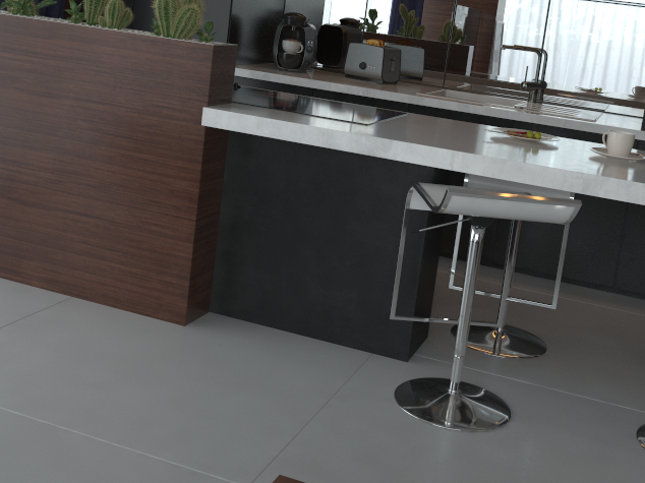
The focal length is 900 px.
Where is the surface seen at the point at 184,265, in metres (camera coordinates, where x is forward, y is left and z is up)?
(3.08, 0.47, -0.08)

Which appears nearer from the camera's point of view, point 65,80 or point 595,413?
point 595,413

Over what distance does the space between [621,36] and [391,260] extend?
2241 mm

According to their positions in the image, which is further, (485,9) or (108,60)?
(485,9)

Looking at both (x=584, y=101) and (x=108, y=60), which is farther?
(x=584, y=101)

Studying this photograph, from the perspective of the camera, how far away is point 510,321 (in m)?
3.58

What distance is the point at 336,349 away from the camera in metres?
3.09

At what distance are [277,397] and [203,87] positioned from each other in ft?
3.32

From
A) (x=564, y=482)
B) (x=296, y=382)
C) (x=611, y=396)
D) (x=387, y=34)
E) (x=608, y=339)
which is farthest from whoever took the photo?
(x=387, y=34)

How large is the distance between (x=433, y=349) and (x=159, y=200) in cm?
108

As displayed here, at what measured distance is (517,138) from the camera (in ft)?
10.1

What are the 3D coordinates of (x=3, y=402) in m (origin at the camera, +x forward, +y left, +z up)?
(2.47, 0.84, -0.42)

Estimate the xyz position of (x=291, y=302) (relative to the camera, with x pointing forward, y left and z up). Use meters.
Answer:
(3.17, 0.11, -0.21)

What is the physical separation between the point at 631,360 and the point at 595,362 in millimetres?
161

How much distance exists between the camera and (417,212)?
9.62 feet

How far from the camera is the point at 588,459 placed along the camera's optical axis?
8.35 feet

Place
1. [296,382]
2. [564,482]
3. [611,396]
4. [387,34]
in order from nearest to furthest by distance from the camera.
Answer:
1. [564,482]
2. [296,382]
3. [611,396]
4. [387,34]

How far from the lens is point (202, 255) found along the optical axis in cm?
314

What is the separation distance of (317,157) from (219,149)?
13.6 inches

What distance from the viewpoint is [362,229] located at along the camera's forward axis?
119 inches

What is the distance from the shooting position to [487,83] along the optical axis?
475 cm

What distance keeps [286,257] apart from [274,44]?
186 centimetres

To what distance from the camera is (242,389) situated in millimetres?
2708
